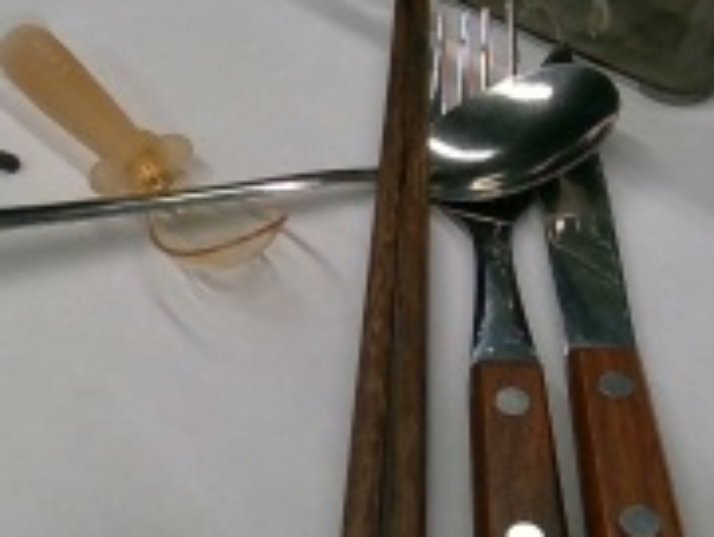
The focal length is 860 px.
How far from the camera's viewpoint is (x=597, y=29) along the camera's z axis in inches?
9.05

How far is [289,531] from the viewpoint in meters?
0.144

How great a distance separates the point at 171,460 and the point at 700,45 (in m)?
0.156

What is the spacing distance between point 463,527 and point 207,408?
53 mm

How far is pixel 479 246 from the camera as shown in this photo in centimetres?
18.7

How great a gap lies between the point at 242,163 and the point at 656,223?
9.8 cm

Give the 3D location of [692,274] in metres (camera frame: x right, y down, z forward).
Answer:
(0.068, 0.002, 0.184)

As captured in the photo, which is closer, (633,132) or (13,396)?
(13,396)

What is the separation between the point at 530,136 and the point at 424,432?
7.6 cm

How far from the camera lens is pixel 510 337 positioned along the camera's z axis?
0.541 feet

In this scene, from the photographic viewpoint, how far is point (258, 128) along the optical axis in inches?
8.96

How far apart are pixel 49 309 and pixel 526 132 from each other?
112 millimetres

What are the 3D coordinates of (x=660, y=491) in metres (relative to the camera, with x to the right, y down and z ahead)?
(0.047, 0.035, 0.137)

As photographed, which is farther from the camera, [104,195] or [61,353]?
[104,195]

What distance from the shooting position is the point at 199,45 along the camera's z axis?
260mm

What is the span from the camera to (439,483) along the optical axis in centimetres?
14.9

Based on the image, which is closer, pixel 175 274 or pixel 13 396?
pixel 13 396

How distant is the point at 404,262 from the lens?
178 mm

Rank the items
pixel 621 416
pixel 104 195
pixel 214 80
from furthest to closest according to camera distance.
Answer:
1. pixel 214 80
2. pixel 104 195
3. pixel 621 416

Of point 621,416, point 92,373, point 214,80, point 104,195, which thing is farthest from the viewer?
point 214,80

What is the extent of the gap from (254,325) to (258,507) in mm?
43

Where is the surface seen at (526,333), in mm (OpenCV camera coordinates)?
(32, 13, 166)

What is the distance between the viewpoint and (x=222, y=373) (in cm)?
16.9
